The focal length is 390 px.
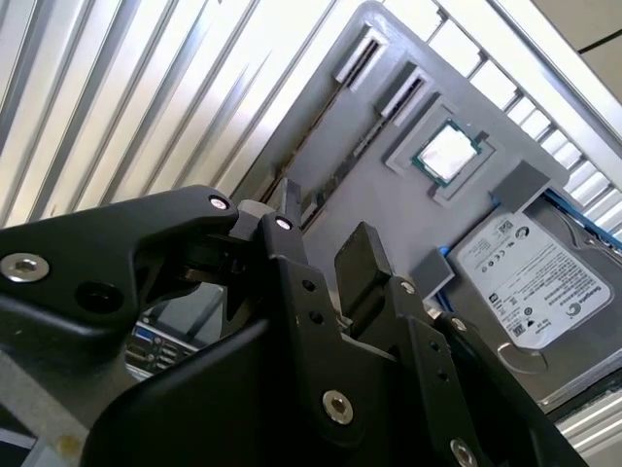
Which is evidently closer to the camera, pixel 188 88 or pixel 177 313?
pixel 188 88

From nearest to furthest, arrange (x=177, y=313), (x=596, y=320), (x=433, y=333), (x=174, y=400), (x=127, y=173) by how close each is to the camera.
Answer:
1. (x=174, y=400)
2. (x=433, y=333)
3. (x=596, y=320)
4. (x=127, y=173)
5. (x=177, y=313)

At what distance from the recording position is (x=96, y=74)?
0.252 meters

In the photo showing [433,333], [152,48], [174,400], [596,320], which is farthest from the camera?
[152,48]

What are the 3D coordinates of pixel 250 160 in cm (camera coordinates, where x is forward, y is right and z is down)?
(28.2, -4.4, -5.3)

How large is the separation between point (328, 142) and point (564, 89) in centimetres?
17.0

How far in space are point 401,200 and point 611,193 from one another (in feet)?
0.572

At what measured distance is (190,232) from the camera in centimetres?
9.3

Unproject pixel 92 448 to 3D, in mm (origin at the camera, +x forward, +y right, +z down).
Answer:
(49, -28, 28)

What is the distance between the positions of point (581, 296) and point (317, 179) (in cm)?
17.9

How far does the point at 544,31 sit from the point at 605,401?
43.0 centimetres

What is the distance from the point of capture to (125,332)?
6.2cm

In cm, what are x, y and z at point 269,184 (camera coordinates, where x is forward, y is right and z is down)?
(28.0, -2.9, -3.5)

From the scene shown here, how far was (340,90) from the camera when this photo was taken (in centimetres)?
25.0

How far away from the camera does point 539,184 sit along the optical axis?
258 millimetres

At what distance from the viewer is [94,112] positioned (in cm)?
26.4

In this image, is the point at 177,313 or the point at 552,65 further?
the point at 177,313

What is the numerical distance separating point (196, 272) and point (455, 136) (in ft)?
0.720

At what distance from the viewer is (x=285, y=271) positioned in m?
0.089

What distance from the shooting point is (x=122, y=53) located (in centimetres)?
24.5

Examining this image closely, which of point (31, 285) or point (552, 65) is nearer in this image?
point (31, 285)

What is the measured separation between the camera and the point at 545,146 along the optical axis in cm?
28.6

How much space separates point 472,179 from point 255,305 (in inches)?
9.26
